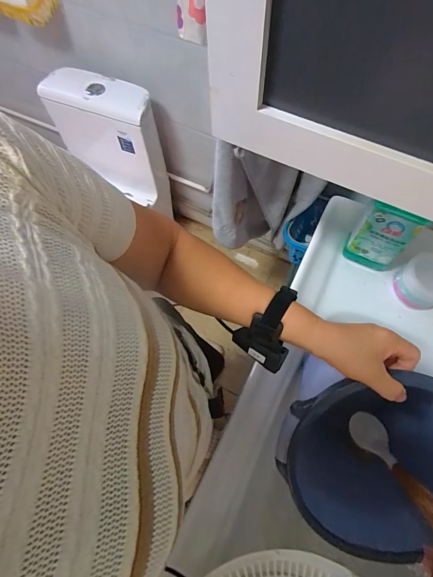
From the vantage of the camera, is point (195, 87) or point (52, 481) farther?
point (195, 87)

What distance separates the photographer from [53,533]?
6.92 inches

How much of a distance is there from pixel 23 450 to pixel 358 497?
46.0cm

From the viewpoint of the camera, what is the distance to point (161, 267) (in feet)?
1.20

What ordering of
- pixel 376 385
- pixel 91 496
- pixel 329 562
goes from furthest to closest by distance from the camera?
1. pixel 329 562
2. pixel 376 385
3. pixel 91 496

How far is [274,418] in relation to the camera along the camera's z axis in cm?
55.4

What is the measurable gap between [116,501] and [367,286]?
0.60 meters

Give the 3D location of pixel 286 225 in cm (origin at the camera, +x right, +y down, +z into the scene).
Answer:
(22.4, -20.4, 99.9)

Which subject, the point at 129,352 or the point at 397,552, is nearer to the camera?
the point at 129,352

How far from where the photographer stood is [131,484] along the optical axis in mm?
209

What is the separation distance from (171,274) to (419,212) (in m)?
0.28

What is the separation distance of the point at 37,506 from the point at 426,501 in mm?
430

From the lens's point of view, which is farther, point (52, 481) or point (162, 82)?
point (162, 82)

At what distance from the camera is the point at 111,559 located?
0.626 ft

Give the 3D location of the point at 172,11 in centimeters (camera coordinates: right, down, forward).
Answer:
(-10.4, -66.9, 73.8)

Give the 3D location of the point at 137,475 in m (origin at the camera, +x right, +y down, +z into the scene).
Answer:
(-0.048, 0.116, 0.213)

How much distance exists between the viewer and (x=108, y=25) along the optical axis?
0.84 meters

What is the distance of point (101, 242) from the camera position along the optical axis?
0.28 metres

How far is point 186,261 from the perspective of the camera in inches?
14.45

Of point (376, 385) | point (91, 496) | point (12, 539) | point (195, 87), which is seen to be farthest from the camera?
point (195, 87)

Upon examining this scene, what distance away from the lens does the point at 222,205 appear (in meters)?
0.79

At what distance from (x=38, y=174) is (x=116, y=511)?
0.21 m

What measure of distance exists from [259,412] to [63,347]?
17.30 inches
